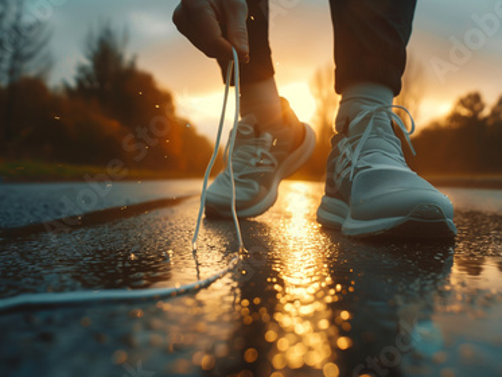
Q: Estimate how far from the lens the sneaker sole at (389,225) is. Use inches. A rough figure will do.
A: 23
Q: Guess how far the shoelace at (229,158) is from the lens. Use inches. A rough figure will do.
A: 20
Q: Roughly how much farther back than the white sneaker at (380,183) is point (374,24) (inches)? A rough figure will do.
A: 4
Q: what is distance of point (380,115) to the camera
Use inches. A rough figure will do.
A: 29
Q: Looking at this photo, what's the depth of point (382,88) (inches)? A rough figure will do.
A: 30
